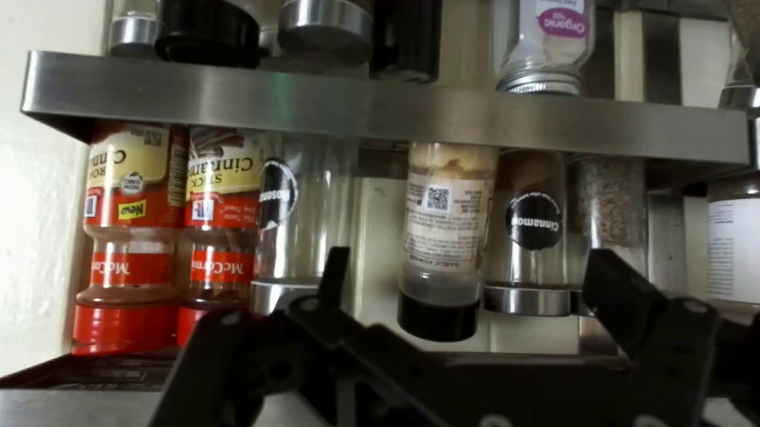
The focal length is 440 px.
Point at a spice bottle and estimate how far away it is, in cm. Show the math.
Position in the image: (446, 231)
Edges: (438, 341), (454, 144)
Size in pixels = √((454 - 438)² + (341 - 144)²) = 198 px
True size ≈ 8.4 cm
Depth = focal length · true size / size in pixels = 440 · 8.4 / 198 = 18.7 cm
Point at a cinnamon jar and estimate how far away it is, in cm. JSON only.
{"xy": [525, 261], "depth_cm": 22.5}
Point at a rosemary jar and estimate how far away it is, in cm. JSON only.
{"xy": [306, 225], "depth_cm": 18.6}
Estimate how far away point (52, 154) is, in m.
0.227
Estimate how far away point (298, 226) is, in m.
0.185
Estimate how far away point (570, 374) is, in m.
0.092
